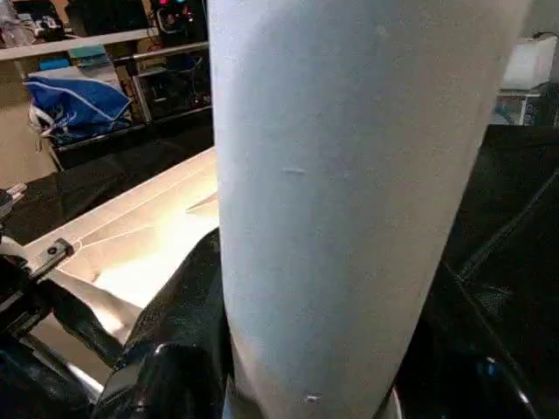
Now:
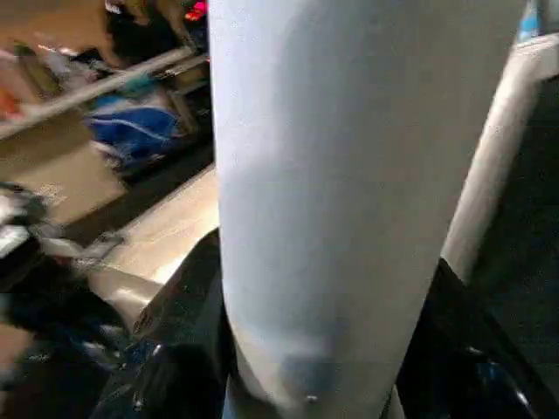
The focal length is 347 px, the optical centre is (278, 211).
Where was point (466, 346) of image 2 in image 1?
on the gripper
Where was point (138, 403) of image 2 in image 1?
on the gripper
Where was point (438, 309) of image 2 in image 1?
on the gripper
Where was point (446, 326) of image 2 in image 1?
on the gripper
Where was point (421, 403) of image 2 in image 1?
on the gripper
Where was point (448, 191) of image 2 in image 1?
on the gripper
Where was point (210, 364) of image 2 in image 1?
on the gripper
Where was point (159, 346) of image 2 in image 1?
on the gripper
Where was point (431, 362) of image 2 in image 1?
on the gripper
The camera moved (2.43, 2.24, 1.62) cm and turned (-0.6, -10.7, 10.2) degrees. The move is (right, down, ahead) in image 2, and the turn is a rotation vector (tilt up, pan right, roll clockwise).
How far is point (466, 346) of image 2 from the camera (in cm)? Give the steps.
Match in image 1: it moves with the camera, so can't triangulate
Depth by eye ~ 6.0 cm
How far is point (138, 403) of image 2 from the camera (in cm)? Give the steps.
Match in image 1: it moves with the camera, so can't triangulate
Depth by eye ~ 5.3 cm
